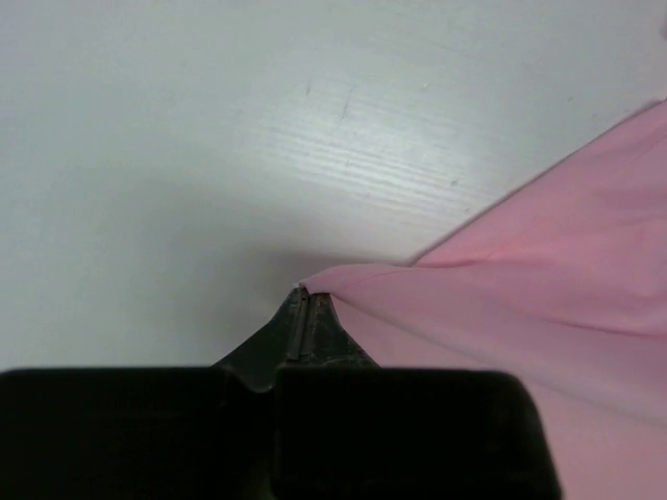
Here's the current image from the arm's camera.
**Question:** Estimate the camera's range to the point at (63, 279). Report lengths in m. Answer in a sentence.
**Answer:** The depth is 0.255 m.

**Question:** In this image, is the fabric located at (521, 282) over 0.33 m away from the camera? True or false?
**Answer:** False.

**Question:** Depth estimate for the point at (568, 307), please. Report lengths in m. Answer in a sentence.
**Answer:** I'd say 0.247 m.

